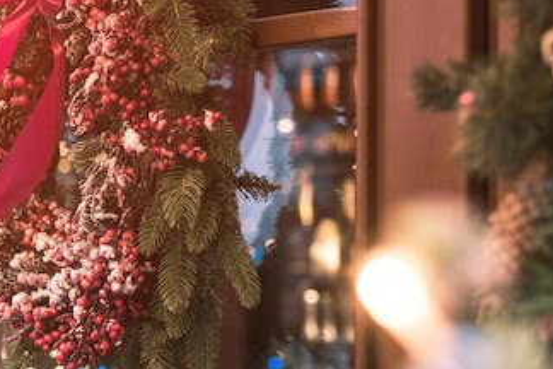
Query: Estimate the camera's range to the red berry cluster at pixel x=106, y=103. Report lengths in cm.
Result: The depth is 133.5 cm.
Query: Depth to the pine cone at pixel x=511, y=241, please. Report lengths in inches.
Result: The pine cone at pixel x=511, y=241 sits about 41.9 in away.
